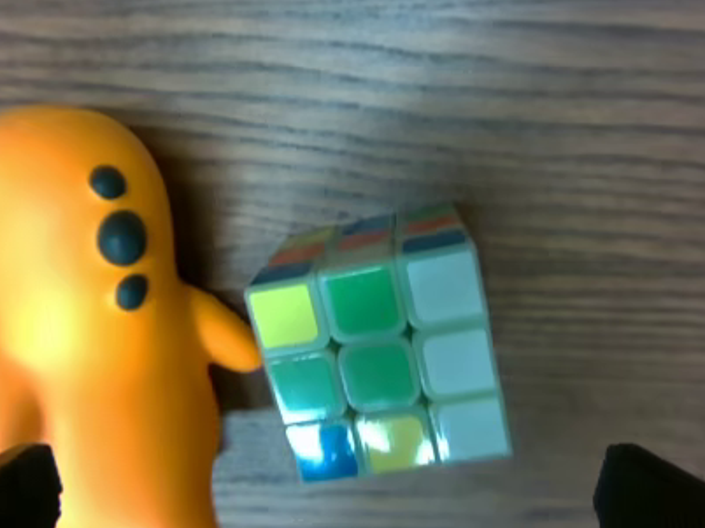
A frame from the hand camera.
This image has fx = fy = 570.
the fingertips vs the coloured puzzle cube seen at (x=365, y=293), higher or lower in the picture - lower
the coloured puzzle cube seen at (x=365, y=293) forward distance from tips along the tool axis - 1.8 in
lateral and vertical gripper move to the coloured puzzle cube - 0.4 in to the right and 0.4 in up
